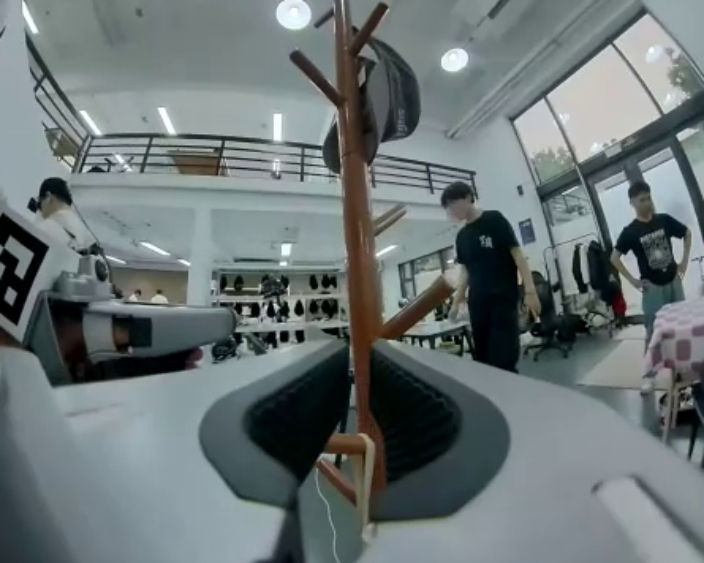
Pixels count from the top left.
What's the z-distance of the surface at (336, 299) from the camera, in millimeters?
3796 mm.
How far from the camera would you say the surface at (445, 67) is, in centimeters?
295 cm.
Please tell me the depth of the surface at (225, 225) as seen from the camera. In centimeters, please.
364 cm.
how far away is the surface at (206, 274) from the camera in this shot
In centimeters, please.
315 cm.
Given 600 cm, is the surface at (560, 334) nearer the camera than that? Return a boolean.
True
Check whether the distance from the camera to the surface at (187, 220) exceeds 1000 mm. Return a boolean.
True
